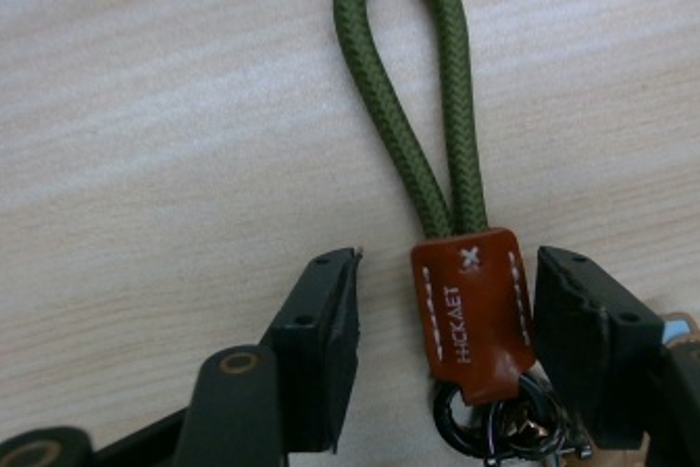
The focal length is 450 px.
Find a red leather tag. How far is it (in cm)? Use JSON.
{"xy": [471, 292], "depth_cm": 10.0}
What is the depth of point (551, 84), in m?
0.111
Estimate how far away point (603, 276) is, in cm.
8.0
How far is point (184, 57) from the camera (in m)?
0.100
